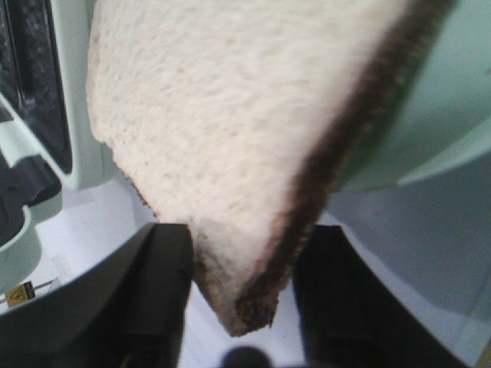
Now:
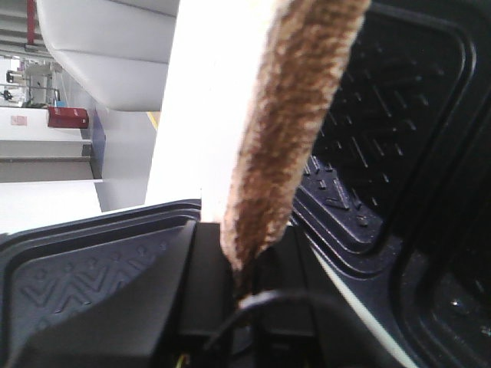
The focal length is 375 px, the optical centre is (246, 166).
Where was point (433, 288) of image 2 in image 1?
[26, 88]
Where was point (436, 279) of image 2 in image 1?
[25, 82]
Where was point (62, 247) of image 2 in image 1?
out of view
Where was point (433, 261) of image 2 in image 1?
[22, 73]
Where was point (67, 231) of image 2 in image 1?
out of view
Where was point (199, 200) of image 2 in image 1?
out of view
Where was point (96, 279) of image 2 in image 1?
out of view
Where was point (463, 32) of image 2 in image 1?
out of view
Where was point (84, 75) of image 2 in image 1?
out of view
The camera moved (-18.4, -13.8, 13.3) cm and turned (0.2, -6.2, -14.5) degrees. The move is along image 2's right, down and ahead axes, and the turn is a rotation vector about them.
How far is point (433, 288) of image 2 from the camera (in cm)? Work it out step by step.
Match in image 1: (26, 88)
Lens distortion: small
Without the rotation = (26, 88) rotated by (-0.2, 6.2, 14.5) degrees = (102, 48)
Parallax in x = 102 - 433 = -331 px
Pixels from centre = 102 - 246 = -144 px
Depth = (focal length * move right - pixels from centre * move ahead) / parallax = (375 * (-18.4) - (-144) * 13.3) / (-331) = (-6900 - (-1915.2)) / (-331) = -4984.8 / (-331) = 15.1 cm
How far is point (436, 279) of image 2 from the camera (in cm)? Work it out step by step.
Match in image 1: (25, 82)
Lens distortion: small
Without the rotation = (25, 82) rotated by (-0.2, 6.2, 14.5) degrees = (102, 43)
Parallax in x = 102 - 436 = -334 px
Pixels from centre = 102 - 246 = -144 px
Depth = (focal length * move right - pixels from centre * move ahead) / parallax = (375 * (-18.4) - (-144) * 13.3) / (-334) = (-6900 - (-1915.2)) / (-334) = -4984.8 / (-334) = 14.9 cm
